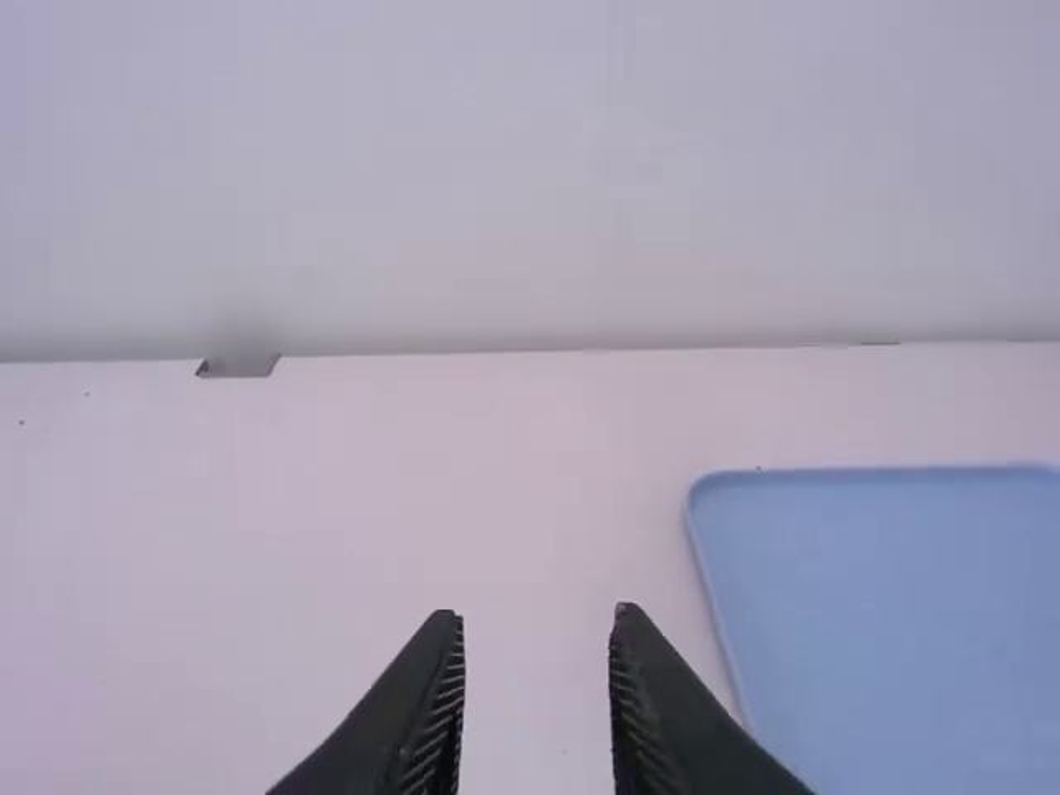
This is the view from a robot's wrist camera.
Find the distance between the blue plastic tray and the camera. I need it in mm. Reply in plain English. Relative to the camera, the blue plastic tray sits at a depth of 339 millimeters.
